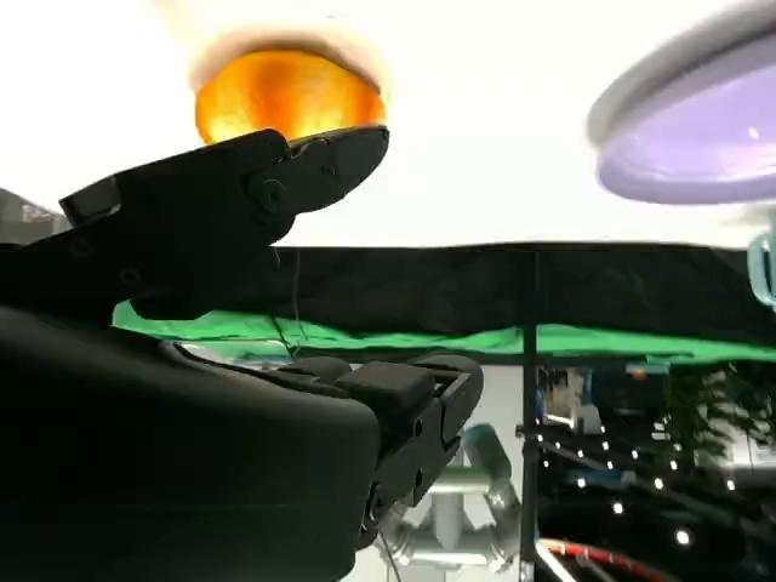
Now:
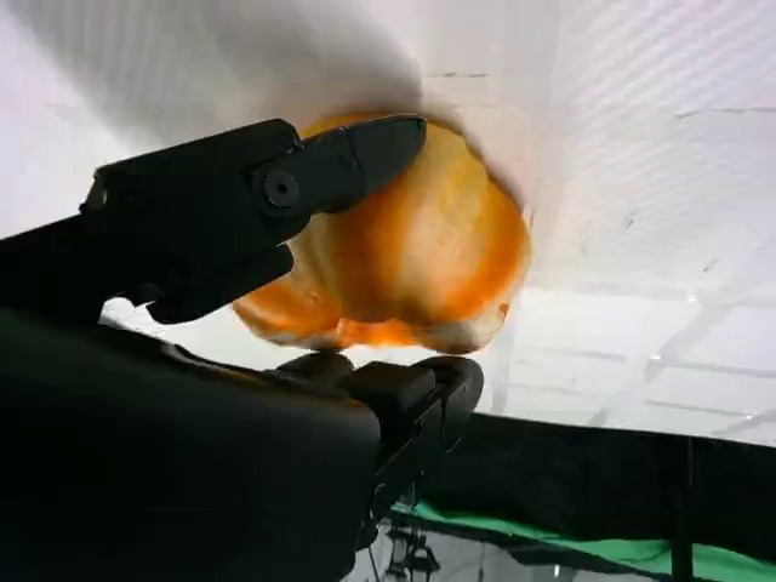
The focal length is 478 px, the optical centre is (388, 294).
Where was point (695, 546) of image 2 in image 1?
[538, 326]
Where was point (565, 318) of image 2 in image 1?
[420, 159]
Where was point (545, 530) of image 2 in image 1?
[433, 335]
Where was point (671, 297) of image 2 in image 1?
[479, 139]
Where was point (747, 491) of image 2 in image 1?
[572, 282]
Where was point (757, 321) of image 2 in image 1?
[530, 151]
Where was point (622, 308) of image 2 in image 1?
[453, 149]
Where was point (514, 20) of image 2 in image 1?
out of view
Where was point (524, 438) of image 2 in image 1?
[413, 267]
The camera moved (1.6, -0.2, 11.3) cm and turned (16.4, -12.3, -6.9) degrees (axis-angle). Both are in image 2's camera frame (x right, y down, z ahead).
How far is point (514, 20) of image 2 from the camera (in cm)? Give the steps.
Same point in image 1: out of view, so can't triangulate
Depth ≈ 10.3 cm
